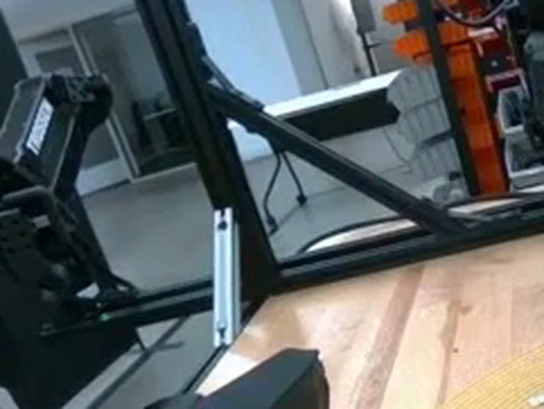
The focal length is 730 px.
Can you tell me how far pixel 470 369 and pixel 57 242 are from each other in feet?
1.428

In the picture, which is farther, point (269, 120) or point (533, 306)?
point (269, 120)

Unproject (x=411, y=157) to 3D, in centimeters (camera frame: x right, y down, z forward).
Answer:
(58.2, -19.8, 301.0)

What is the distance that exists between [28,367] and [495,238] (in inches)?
19.02

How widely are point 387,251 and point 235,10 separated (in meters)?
4.452

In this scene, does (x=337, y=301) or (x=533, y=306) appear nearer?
(x=533, y=306)

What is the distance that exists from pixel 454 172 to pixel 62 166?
214.6 centimetres

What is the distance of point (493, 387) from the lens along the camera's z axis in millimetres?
461

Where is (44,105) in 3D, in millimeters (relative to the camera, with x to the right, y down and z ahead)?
(-261, -117, 977)

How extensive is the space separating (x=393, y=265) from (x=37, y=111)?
1.543ft

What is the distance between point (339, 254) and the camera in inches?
33.14

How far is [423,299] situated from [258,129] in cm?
25.9

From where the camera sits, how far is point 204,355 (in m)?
0.738

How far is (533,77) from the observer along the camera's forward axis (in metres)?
0.499

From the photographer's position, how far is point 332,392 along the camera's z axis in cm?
54.8

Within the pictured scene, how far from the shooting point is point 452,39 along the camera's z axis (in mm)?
2543

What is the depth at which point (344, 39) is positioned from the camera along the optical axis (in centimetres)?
488.0

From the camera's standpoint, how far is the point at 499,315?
1.860 ft

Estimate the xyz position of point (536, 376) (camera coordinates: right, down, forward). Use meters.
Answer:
(0.171, 0.112, 0.451)

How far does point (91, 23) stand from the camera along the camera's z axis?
15.697 ft
